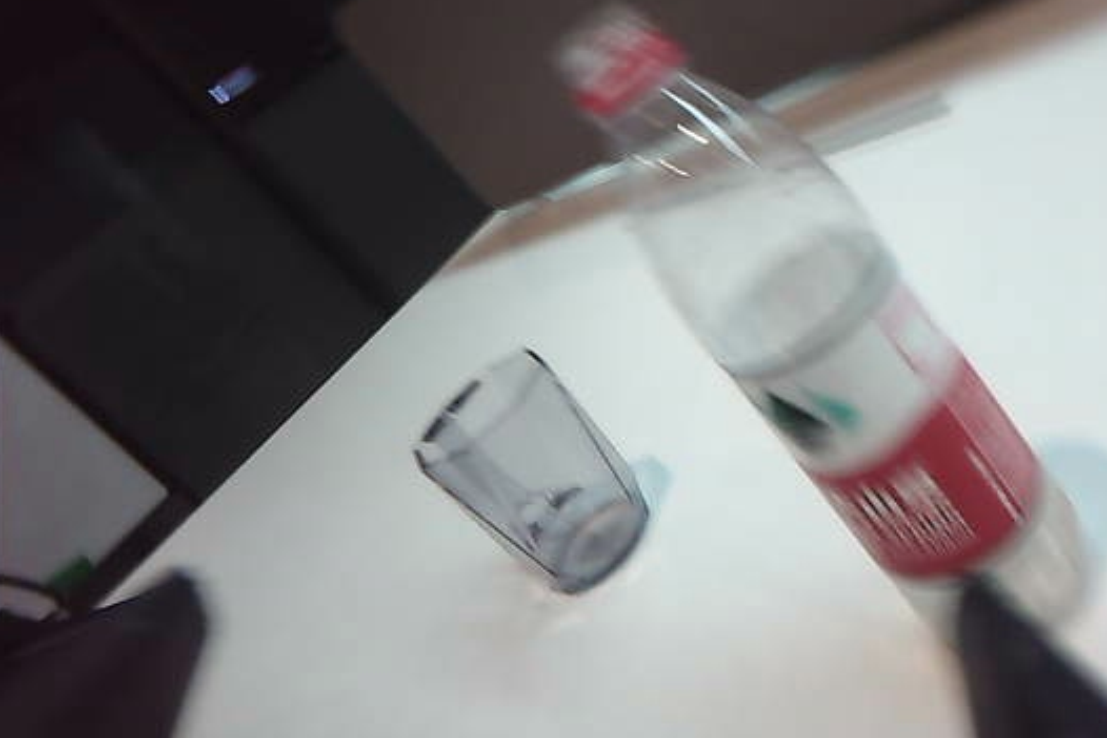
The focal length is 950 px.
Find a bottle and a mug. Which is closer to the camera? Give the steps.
Bottle: pixel (853, 402), depth ≈ 26.8 cm
Mug: pixel (539, 469), depth ≈ 46.0 cm
Compare the depths: 26.8 < 46.0
Closer to the camera: bottle
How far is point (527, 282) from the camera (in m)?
1.03
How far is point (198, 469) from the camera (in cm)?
323.7
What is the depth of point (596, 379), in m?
0.70
